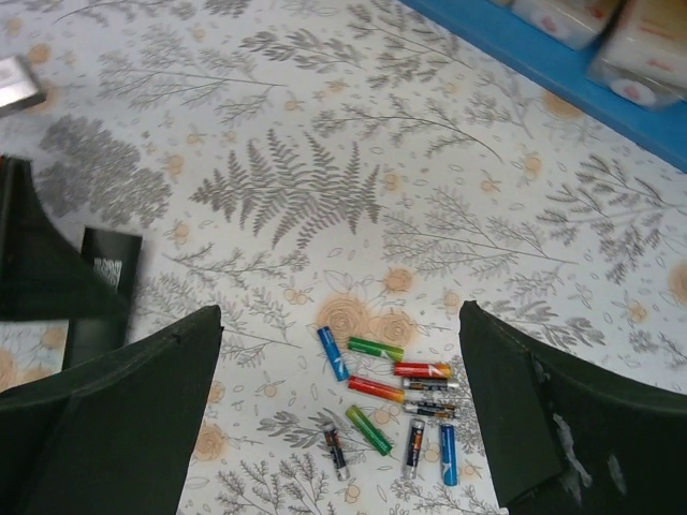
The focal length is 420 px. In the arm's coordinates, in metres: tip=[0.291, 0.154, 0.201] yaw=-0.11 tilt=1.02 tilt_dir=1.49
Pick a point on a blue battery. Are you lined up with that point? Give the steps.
Blue battery: pixel (325, 335)
Where the gripper would land, going straight down: (354, 320)
Error right in the image ≈ -0.022 m
Error up in the image ≈ -0.011 m
Image right, in the arm's axes = (cos(yaw), sin(yaw)) = (cos(-0.11), sin(-0.11)) = (0.994, -0.110)
Image up, in the arm's axes = (-sin(yaw), cos(yaw)) = (0.110, 0.994)
Move = error right × image right + error up × image up = -0.022 × (0.994, -0.110) + (-0.011) × (0.110, 0.994) = (-0.023, -0.009) m
New position = tip + move = (0.291, 0.154) + (-0.023, -0.009) = (0.268, 0.145) m
Distance to move = √((-0.023)² + (-0.009)²) = 0.025 m
Lined up (within 0.02 m)? 0.025 ≥ 0.02, so no
